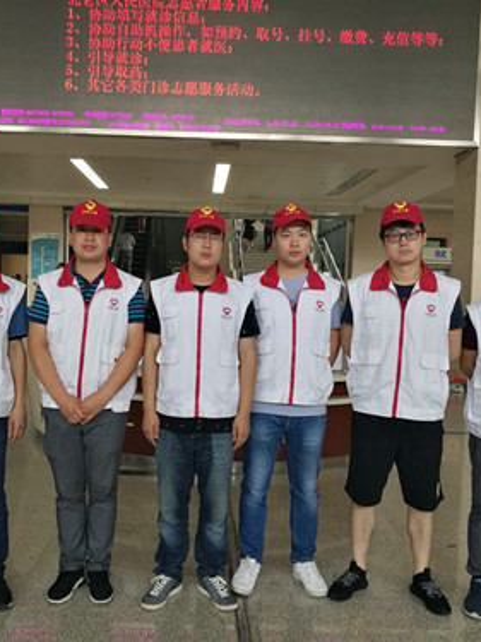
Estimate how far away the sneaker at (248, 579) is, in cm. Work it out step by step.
Edge pixels: (251, 557), (238, 595)
True size parallel to the image plane ≈ 19.2 cm
Size in the image = √((251 − 238)² + (595 − 557)²) = 40 px
Focal length ≈ 670 px
Distance from the camera = focal length × true size / size in the image = 670 × 19.2 / 40 = 321.6 cm
